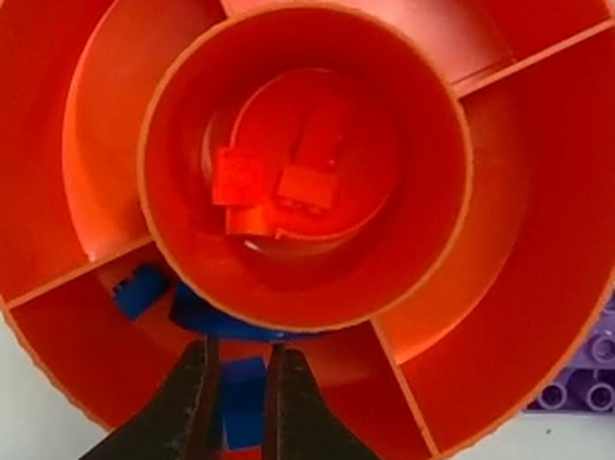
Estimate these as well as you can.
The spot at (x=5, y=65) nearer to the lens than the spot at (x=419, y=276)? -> No.
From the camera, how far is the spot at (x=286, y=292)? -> 18.2 centimeters.
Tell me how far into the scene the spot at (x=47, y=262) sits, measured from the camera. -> 19.9 centimeters.
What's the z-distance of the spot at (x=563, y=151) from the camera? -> 20.4 centimeters.
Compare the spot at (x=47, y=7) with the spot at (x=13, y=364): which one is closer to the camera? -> The spot at (x=47, y=7).
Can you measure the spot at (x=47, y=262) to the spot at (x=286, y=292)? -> 6.4 centimeters.
